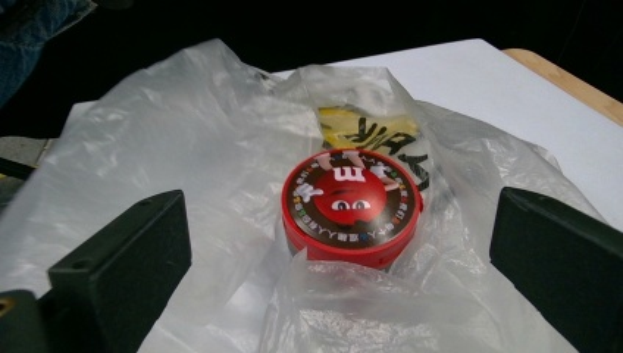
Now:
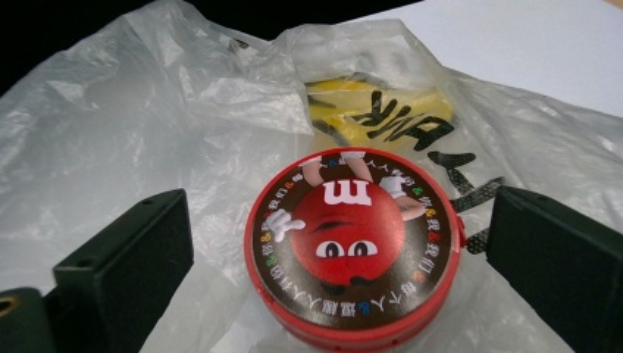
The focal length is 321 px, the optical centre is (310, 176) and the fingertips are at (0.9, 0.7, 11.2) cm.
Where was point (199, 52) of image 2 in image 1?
[236, 78]
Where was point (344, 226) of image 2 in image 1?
[348, 192]
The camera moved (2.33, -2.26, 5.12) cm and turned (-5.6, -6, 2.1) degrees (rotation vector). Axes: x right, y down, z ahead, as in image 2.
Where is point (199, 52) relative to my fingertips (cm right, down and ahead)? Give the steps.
Match in image 1: (236, 78)
Lens distortion: small
Corrected for the turn = (236, 78) rotated by (5.6, 6, -2.1) degrees = (265, 47)
Disparity in x = 265 - 199 = 66 px
Pixels from centre = 265 - 310 = -45 px
Depth = (focal length * move right - pixels from centre * move ahead) / disparity = (321 * 2.33 - (-45) * 5.12) / 66 = (747.93 - (-230.4)) / 66 = 978.33 / 66 = 14.8 cm
Right of the camera = (x - centre x) * depth / focal length = (199 - 310) * 14.8 / 321 = -5.1 cm
Down from the camera = (y - centre y) * depth / focal length = (52 - 176) * 14.8 / 321 = -5.7 cm
From the fingertips = (right, down, depth) - fingertips = (-5.1, -5.7, 14.8) - (0.9, 0.7, 11.2) = (-6.0, -6.4, 3.6) cm
Between the fingers? no
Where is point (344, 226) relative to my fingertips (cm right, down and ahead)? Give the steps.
Match in image 1: (348, 192)
Lens distortion: small
Corrected for the turn = (348, 192) rotated by (5.6, 6, -2.1) degrees = (383, 159)
Disparity in y = 159 - 226 = -67 px
Pixels from centre = 159 - 176 = -17 px
Depth = (focal length * move down - pixels from centre * move ahead) / disparity = (321 * (-2.26) - (-17) * 5.12) / (-67) = (-725.46 - (-87.04)) / (-67) = -638.42 / (-67) = 9.5 cm
Right of the camera = (x - centre x) * depth / focal length = (344 - 310) * 9.5 / 321 = 1.0 cm
Down from the camera = (y - centre y) * depth / focal length = (226 - 176) * 9.5 / 321 = 1.5 cm
From the fingertips = (right, down, depth) - fingertips = (1.0, 1.5, 9.5) - (0.9, 0.7, 11.2) = (0.1, 0.8, -1.7) cm
Between the fingers? yes
